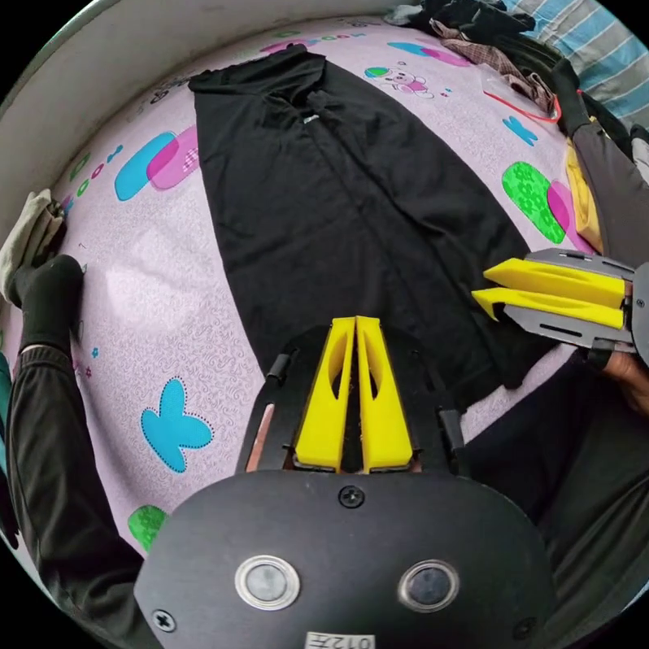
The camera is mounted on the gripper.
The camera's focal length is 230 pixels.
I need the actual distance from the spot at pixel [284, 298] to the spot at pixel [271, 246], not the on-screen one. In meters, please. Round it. Around 0.05 m.
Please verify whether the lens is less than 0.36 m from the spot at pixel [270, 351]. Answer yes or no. Yes.
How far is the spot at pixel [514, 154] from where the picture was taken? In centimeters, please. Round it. Around 22 cm.
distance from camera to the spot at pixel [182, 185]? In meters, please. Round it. Around 0.24 m.
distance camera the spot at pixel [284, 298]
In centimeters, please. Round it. Around 20 cm.
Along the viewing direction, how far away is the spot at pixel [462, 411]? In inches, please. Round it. Around 7 in.
